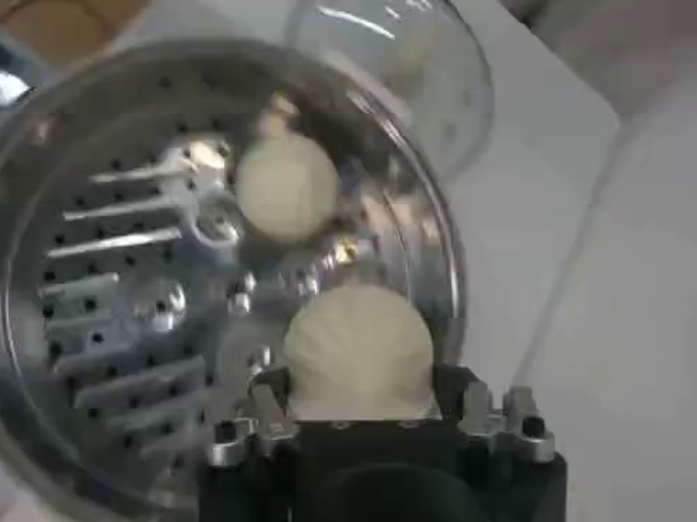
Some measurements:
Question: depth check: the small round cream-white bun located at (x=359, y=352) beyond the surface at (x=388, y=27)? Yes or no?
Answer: No

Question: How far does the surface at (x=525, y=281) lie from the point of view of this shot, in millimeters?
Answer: 598 millimeters

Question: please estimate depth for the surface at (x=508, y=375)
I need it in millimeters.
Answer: 564 millimeters

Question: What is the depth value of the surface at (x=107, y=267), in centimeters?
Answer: 30.5 centimeters

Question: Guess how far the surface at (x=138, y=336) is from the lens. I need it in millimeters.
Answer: 305 millimeters

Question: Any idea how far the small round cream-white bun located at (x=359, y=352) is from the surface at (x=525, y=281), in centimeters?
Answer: 47.2 centimeters

